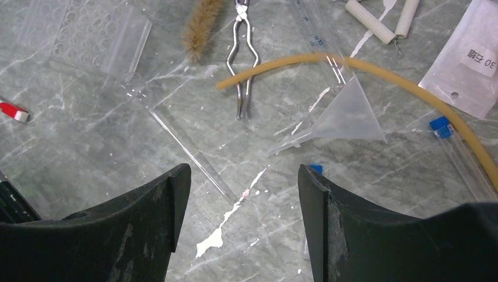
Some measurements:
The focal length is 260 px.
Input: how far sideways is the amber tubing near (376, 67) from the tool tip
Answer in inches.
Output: 4.6in to the right.
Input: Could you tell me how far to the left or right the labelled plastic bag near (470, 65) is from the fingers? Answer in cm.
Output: 19.3cm to the right.
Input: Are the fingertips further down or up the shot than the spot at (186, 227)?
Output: Up.
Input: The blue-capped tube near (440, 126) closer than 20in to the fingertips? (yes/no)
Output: Yes.
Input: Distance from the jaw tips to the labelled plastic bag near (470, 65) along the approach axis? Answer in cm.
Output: 10.9cm.
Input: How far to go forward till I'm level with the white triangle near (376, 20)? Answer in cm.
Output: 15.4cm.
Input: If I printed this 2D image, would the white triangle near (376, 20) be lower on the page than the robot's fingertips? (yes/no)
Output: No.
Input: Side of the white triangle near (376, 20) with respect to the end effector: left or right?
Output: Right.
